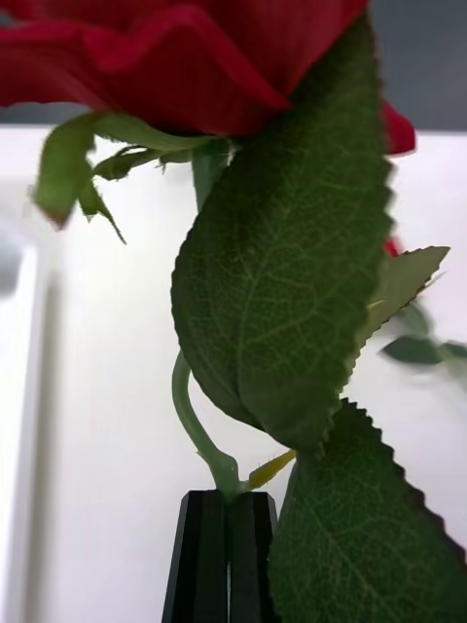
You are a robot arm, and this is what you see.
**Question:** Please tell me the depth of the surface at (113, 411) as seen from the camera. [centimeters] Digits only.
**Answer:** 31.8

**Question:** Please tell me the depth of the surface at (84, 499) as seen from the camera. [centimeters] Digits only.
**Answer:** 28.8

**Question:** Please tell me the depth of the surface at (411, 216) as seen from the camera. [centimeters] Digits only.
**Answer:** 44.8

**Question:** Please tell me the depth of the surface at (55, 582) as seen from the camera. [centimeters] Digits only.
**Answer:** 26.5

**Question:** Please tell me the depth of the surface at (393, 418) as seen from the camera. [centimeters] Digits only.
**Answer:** 34.4

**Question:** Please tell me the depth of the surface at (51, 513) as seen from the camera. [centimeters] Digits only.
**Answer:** 28.2

